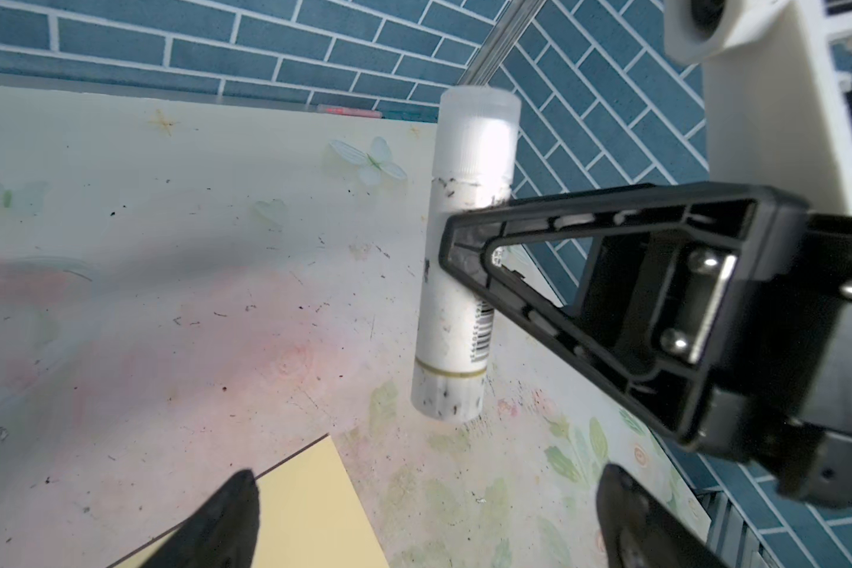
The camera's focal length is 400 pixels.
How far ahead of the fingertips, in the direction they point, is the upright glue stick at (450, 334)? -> I'd say 1.6 in.
